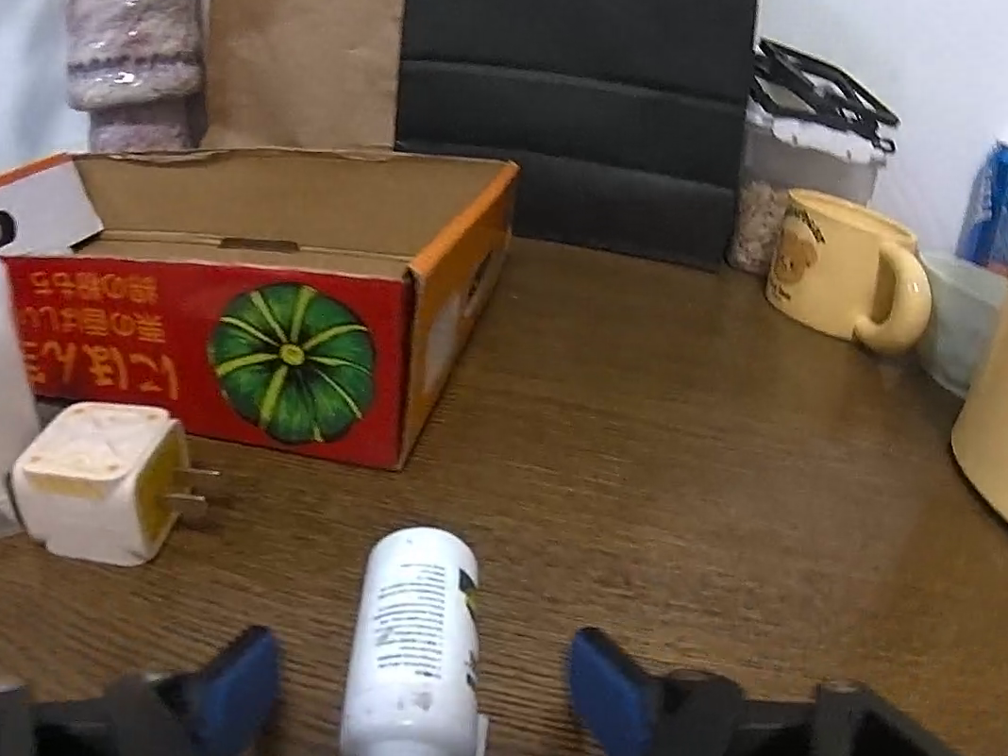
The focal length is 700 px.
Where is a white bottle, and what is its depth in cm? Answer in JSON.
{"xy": [414, 732], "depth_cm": 11.5}
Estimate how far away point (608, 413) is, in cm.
28.3
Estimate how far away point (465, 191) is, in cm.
38.9
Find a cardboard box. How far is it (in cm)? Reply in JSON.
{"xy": [299, 302], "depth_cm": 20.8}
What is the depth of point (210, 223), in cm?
44.1
